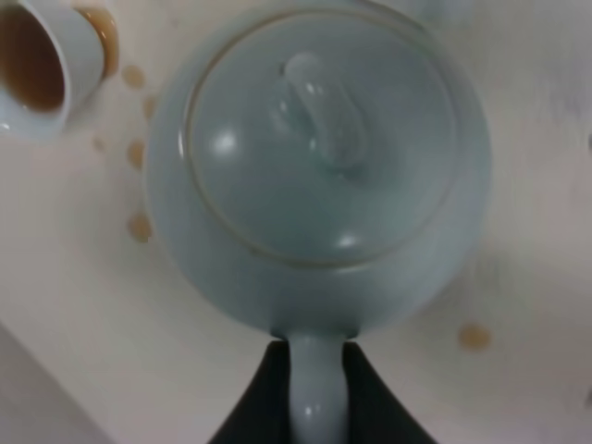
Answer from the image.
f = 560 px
Q: What's the z-distance of point (136,119) from the camera (cm)?
A: About 25.2 cm.
Q: Using depth, how far is point (573,58) from point (137,131) (cm)?
A: Roughly 17.6 cm.
Q: Compare the depth of point (506,300) and point (107,310); which is closer to the camera?
A: Point (506,300) is nearer.
Q: depth from camera for point (573,58)
In cm, please.
A: Estimated at 17.4 cm.
Q: How far is point (103,313) from me, looking through this camera (cm)?
A: Close to 32.3 cm.
Q: Depth of point (137,131) from the viewer (cm)?
A: About 25.5 cm.
Q: Depth of point (443,419) from the viewer (cm)?
A: The camera is 25.9 cm from point (443,419).
Q: what is distance between point (103,313) and point (136,119)
In cm, please.
A: Approximately 12.7 cm.
